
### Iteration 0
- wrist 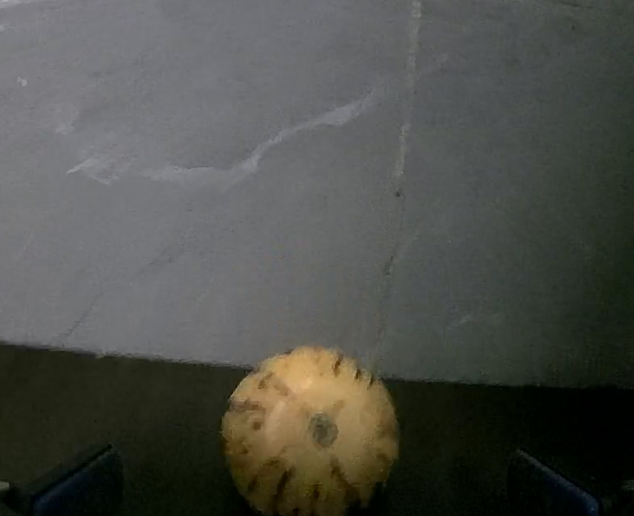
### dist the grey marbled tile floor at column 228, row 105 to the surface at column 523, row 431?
0.154 metres

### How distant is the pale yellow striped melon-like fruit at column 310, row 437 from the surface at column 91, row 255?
0.107 metres

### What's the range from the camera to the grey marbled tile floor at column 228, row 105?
0.168 metres

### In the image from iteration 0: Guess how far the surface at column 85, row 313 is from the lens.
0.226 metres


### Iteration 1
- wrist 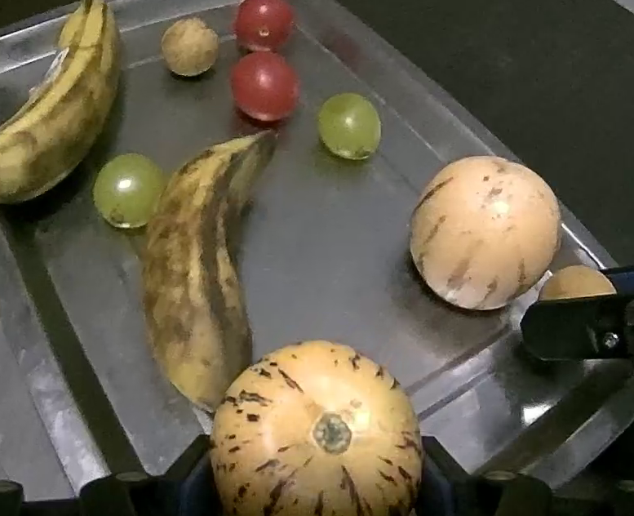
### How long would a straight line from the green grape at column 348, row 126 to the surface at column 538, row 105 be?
0.133 metres

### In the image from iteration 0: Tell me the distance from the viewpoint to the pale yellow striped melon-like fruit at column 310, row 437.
0.154 metres

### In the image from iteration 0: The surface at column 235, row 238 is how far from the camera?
0.199 metres

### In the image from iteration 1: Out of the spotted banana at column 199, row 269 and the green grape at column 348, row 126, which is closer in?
the spotted banana

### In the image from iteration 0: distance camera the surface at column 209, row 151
0.178 metres

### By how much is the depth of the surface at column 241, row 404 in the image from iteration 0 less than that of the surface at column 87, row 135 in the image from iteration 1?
0.056 metres

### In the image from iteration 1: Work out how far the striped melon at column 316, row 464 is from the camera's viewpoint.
0.122 metres

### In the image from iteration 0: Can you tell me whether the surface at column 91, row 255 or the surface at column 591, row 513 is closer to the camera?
the surface at column 591, row 513

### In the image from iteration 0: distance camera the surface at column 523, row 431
0.210 metres

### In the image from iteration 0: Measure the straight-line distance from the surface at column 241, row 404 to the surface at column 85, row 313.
0.098 metres

